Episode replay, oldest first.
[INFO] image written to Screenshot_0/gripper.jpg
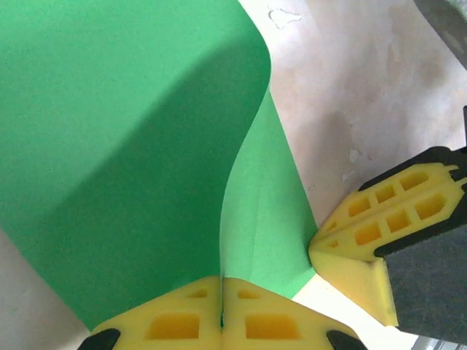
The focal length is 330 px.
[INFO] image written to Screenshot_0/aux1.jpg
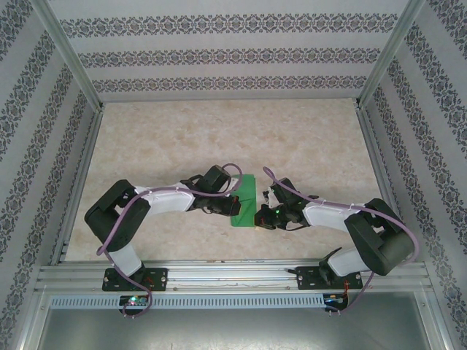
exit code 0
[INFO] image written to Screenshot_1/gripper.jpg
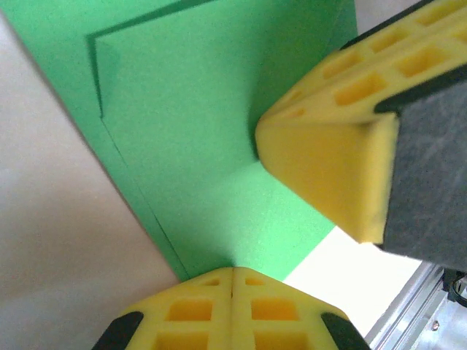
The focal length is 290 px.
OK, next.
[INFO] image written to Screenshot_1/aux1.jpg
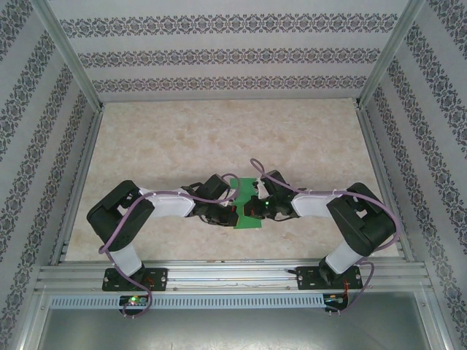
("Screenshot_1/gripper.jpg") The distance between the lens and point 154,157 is 0.07 m.
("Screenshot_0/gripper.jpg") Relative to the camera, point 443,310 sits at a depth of 0.12 m.
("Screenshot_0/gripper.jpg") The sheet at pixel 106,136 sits 0.09 m from the camera.
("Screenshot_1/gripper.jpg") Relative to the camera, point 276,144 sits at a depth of 0.08 m.
